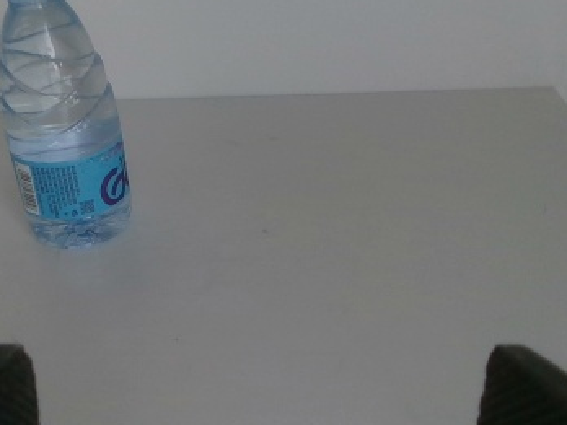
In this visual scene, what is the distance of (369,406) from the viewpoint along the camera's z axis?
324mm

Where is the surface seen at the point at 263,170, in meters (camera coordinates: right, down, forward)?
(-0.015, -0.030, 0.525)

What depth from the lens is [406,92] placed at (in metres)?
0.65

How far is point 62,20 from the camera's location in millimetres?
367

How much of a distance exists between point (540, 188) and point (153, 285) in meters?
0.26

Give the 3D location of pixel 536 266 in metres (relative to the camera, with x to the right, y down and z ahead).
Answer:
(0.135, 0.029, 0.414)

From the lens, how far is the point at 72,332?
1.208 feet

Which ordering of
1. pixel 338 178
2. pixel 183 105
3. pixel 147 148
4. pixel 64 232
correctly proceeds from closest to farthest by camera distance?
pixel 64 232 → pixel 338 178 → pixel 147 148 → pixel 183 105

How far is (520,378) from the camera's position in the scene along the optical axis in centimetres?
10.8

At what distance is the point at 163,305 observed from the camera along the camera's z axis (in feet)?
1.27

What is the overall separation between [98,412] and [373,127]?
0.34m

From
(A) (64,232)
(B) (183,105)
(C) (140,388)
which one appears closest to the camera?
(C) (140,388)

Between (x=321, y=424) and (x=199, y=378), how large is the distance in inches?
2.39

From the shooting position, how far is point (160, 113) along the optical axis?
2.073 feet

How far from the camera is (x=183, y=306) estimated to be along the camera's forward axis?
385 millimetres

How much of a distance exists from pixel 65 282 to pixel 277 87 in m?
0.30

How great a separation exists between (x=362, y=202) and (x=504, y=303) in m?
0.12

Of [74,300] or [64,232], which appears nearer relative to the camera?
[74,300]

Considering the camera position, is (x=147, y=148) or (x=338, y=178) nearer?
(x=338, y=178)

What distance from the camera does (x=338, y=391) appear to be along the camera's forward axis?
33.2 centimetres

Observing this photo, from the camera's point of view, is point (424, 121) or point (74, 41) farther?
point (424, 121)

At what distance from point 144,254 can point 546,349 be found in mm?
220

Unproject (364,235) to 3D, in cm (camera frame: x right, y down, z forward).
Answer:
(4.7, 1.3, 44.3)
